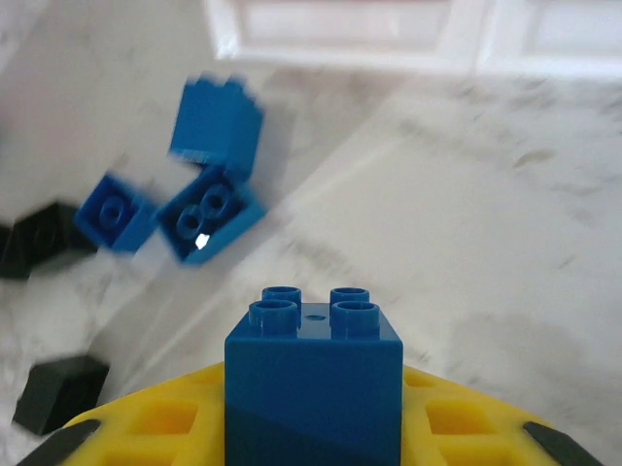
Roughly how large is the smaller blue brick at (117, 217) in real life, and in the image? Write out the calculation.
Actual size: about 3.7 cm
Edge pixels: (90, 196), (146, 239)
Size in the image = sqrt((146 - 90)^2 + (239 - 196)^2) = 71 px
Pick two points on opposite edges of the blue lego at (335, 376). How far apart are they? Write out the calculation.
Actual size: about 3.2 cm
Edge pixels: (224, 376), (401, 376)
Size in the image = 401 - 224 = 177 px
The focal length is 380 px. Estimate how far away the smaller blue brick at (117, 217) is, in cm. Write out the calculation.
Depth = focal length * actual size / size in the image = 380 * 3.7 / 71 = 19.8 cm
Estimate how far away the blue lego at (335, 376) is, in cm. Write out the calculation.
Depth = focal length * actual size / size in the image = 380 * 3.2 / 177 = 6.9 cm
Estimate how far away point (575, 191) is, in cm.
17.0
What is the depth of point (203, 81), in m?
0.187
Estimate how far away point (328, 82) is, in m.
0.204
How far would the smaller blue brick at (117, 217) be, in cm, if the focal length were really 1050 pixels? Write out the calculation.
Depth = focal length * actual size / size in the image = 1050 * 3.7 / 71 = 54.7 cm
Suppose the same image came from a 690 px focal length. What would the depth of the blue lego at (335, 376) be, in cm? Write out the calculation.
Depth = focal length * actual size / size in the image = 690 * 3.2 / 177 = 12.5 cm
